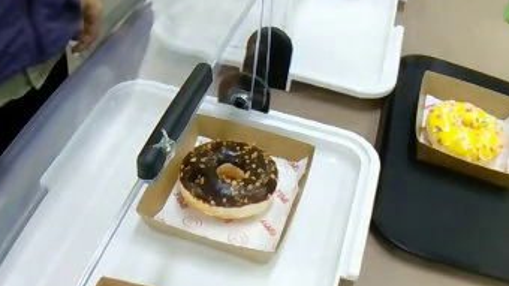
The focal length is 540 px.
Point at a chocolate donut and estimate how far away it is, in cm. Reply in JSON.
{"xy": [228, 177], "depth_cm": 50.8}
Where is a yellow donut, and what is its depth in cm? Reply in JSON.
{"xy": [460, 129], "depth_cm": 56.9}
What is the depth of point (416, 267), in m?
0.492
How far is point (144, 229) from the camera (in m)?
0.492
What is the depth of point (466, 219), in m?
0.533
